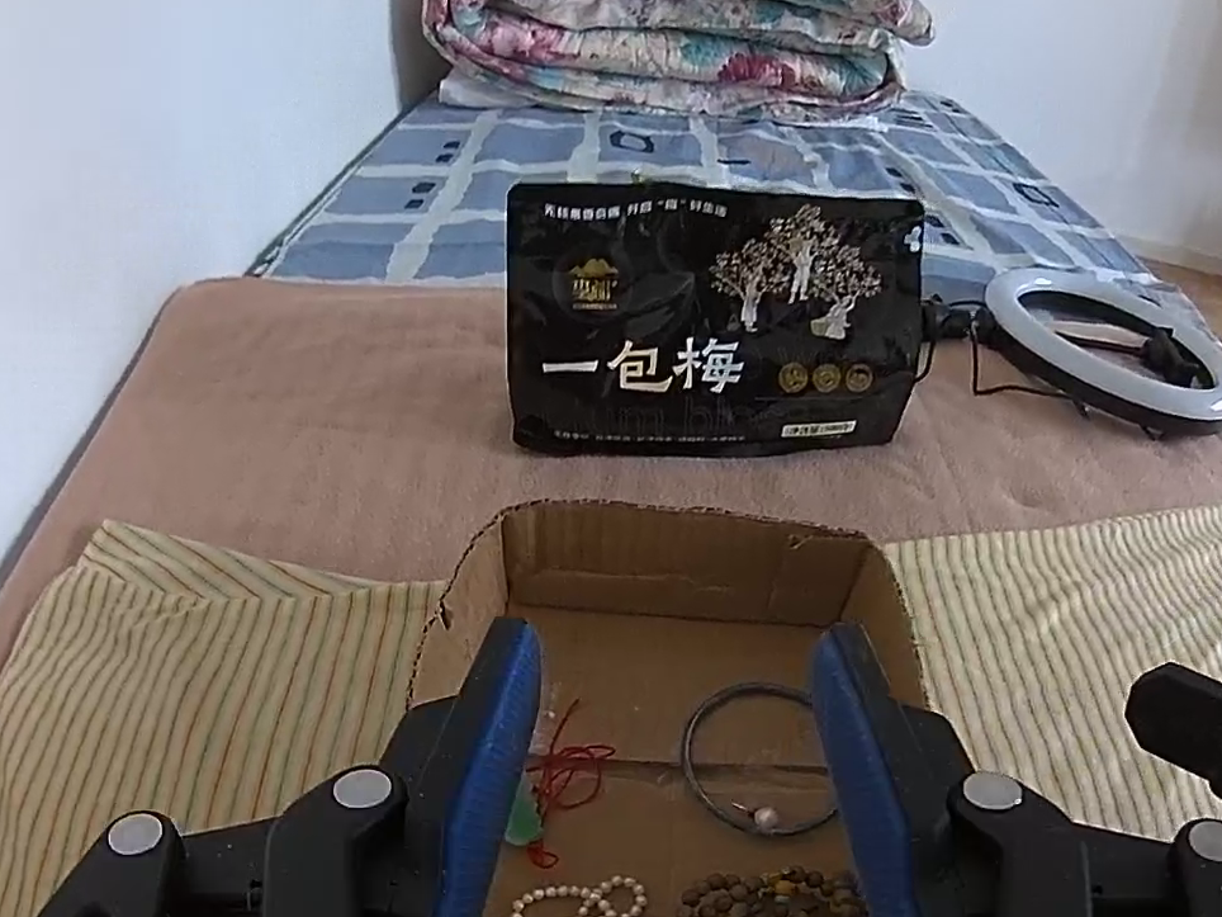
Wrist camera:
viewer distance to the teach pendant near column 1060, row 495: teach pendant not visible
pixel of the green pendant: column 548, row 784
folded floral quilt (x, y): column 675, row 12
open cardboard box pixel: column 465, row 589
